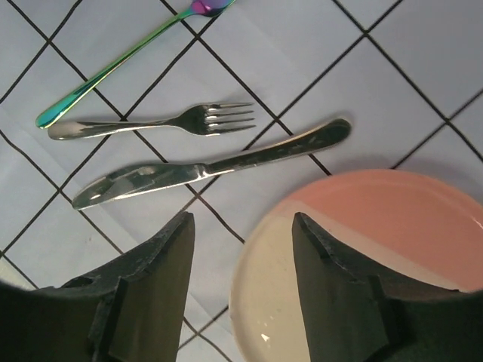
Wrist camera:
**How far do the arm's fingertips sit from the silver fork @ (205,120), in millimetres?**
Around 113mm to the silver fork @ (205,120).

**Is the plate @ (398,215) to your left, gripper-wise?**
No.

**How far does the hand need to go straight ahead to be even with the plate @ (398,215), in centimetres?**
That'd be 4.3cm.

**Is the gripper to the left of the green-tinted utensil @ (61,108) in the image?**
No.

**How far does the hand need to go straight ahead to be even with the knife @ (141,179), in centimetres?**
The knife @ (141,179): 7.9cm.

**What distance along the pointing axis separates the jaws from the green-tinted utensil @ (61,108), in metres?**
0.120m or so.

